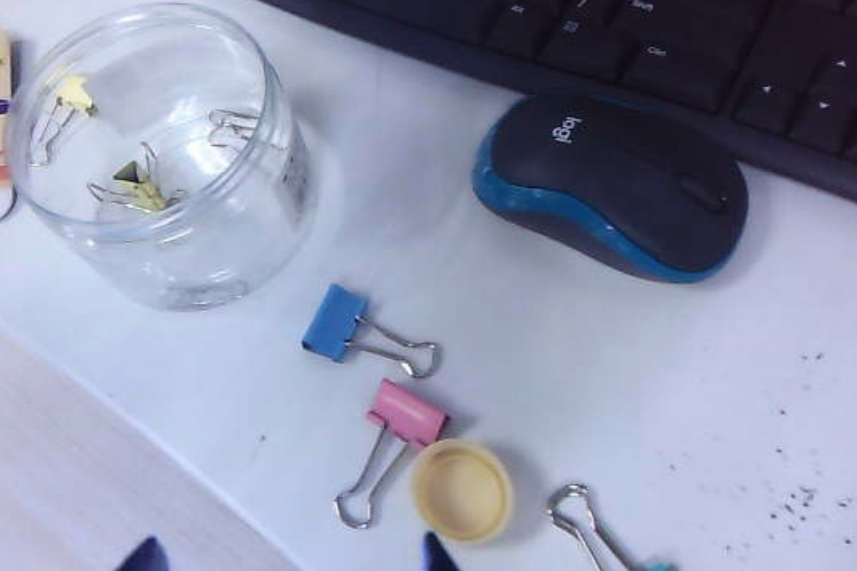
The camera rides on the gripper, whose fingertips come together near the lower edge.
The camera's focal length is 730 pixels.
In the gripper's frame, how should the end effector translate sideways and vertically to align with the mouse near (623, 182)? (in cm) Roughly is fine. right by 9; down by 3
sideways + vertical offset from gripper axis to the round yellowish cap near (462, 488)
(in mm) right by 38; down by 108
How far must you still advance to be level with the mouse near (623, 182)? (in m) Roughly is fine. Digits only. 0.17
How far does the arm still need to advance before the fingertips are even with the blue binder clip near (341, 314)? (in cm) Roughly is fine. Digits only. 16
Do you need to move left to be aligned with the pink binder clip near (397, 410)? no
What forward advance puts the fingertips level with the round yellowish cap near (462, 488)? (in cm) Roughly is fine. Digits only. 11
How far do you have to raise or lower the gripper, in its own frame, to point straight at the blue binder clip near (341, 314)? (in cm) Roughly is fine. down by 8
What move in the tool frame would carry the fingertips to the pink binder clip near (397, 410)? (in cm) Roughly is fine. right by 2; down by 9; forward by 13
